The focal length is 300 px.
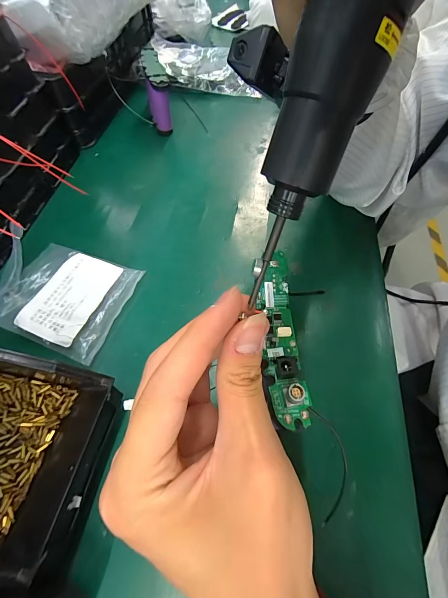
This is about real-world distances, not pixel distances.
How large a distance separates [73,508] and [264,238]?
0.892 feet

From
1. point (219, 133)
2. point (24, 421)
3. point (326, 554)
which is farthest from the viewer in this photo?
point (219, 133)

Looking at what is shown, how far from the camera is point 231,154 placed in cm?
41.9

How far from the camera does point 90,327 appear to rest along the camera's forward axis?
0.29m

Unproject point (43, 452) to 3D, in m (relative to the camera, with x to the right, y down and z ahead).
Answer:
(-0.131, 0.109, 0.242)

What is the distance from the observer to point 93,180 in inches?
15.91

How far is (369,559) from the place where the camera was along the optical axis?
8.40 inches

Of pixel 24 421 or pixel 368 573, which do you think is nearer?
pixel 368 573

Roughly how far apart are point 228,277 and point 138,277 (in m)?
0.09

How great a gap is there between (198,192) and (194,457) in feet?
1.01

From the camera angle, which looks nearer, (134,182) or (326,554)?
(326,554)

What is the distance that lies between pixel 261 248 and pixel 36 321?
23.0 centimetres

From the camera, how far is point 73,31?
1.075 ft

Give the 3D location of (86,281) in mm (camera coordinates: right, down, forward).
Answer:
(-137, -21, 309)

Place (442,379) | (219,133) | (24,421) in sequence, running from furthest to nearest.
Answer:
(219,133) → (442,379) → (24,421)

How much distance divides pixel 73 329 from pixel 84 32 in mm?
356

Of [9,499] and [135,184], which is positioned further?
[135,184]

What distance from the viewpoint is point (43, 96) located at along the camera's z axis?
35.5 centimetres

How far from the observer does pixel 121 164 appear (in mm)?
419

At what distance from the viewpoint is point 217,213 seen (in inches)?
14.13

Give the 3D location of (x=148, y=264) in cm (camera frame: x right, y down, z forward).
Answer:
(-8.0, -4.0, 32.4)

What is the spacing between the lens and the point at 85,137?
420 millimetres

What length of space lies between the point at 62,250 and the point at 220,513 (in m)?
0.30
